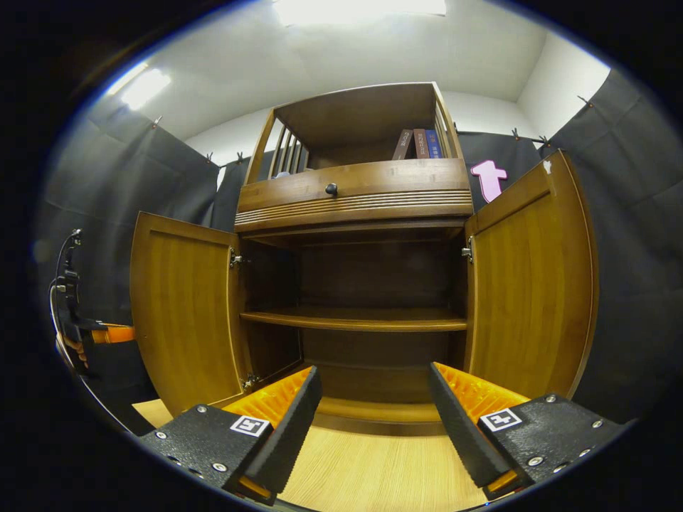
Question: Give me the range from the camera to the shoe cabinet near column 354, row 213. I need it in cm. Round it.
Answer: 46 cm

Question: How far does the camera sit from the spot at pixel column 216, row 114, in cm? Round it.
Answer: 206 cm

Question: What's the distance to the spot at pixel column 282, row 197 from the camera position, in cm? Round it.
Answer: 53 cm

